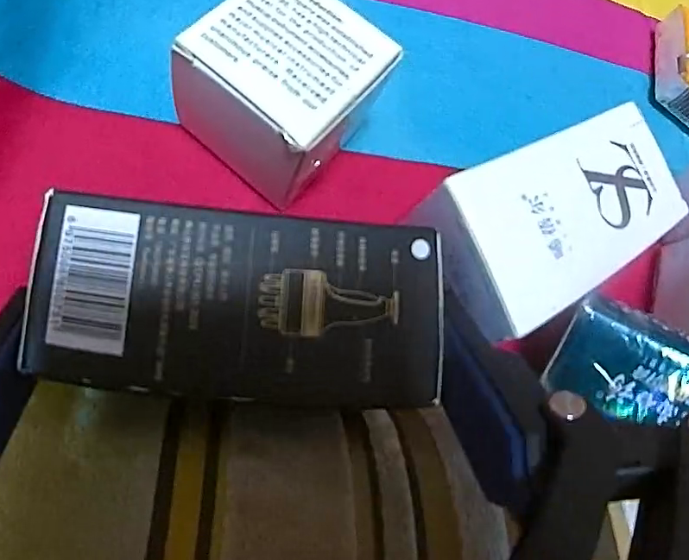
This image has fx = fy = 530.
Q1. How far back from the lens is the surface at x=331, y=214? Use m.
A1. 0.151 m

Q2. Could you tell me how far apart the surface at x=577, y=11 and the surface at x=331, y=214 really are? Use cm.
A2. 15.8 cm

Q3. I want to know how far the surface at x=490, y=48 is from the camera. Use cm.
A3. 18.2 cm

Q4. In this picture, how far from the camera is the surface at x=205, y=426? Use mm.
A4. 123 mm

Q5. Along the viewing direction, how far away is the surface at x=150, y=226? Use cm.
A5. 9.5 cm

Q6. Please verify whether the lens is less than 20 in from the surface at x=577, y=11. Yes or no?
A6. Yes

